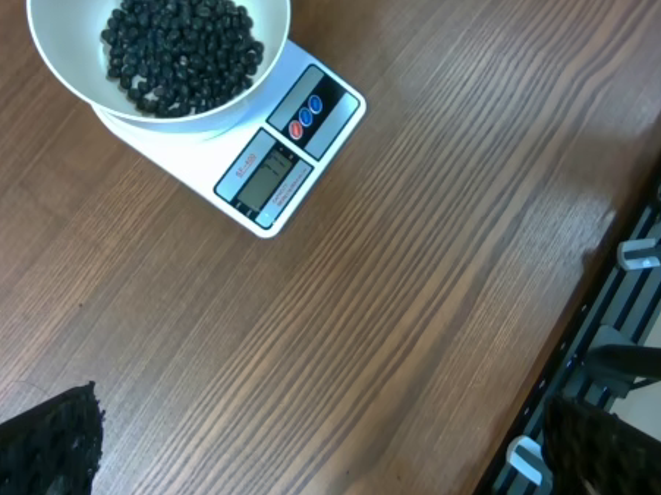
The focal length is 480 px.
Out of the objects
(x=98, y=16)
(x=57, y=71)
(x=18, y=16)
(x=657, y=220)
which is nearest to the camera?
(x=57, y=71)

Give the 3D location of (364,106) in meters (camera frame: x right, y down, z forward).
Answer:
(0.029, -0.122, 0.409)

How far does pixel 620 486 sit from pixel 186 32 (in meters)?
0.38

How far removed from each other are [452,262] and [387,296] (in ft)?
0.21

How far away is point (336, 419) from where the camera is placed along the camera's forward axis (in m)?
0.39

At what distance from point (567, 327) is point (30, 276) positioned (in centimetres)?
44.9

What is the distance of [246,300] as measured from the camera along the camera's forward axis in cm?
38.9

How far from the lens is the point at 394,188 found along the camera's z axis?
0.42 metres

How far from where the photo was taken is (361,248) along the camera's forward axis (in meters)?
0.41

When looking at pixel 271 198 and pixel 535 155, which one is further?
pixel 535 155

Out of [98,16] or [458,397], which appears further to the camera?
[458,397]

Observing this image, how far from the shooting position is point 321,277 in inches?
15.75

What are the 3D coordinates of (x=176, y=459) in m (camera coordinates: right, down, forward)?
(-0.119, 0.164, 0.366)

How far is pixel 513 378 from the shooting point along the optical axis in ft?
1.35

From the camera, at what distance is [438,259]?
16.37 inches

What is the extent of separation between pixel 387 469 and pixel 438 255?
0.18m

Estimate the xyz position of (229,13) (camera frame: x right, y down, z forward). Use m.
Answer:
(-0.078, -0.181, 0.368)

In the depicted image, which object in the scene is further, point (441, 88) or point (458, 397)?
point (441, 88)

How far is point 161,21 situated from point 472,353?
1.204 feet

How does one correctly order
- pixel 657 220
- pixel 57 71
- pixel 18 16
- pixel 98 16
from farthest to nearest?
1. pixel 657 220
2. pixel 18 16
3. pixel 98 16
4. pixel 57 71

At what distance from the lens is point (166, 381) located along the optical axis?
0.37 m

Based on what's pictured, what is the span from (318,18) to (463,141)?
17.3 centimetres

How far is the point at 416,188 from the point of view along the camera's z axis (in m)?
0.42
